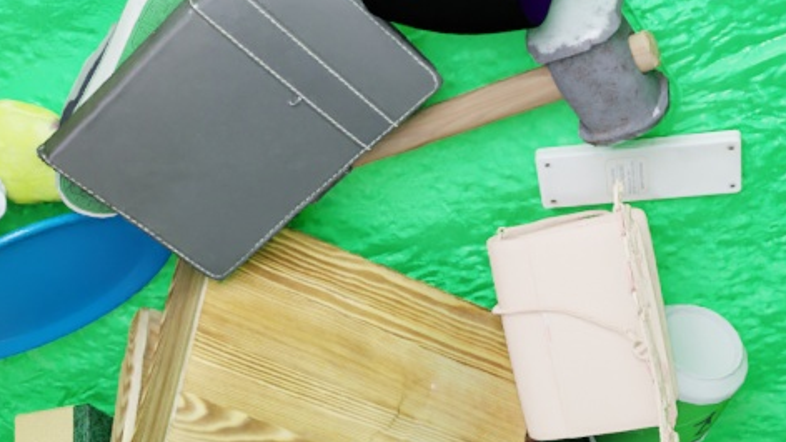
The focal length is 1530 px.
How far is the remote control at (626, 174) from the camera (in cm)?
105.0
